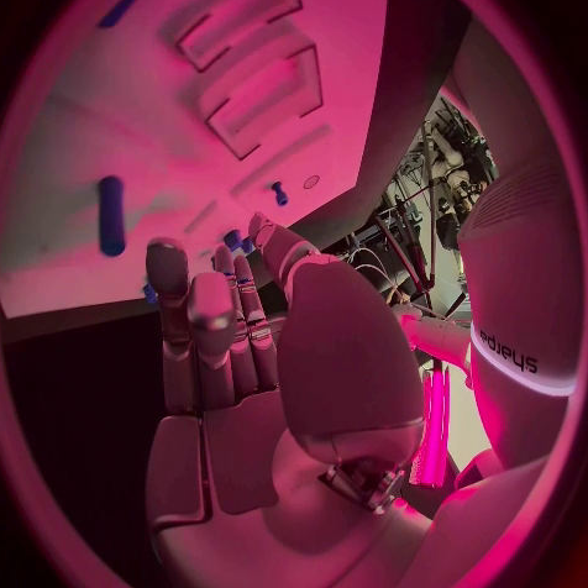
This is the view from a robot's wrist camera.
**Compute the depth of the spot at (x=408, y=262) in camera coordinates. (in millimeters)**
603 mm

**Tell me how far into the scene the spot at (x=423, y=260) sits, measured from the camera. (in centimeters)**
58.6 cm

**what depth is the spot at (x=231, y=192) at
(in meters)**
0.148 m

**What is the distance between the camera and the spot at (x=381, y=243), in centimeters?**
133.2 cm

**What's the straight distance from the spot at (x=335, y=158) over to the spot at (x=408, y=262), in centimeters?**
61.0 cm

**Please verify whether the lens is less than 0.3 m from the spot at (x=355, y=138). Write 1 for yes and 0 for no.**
1

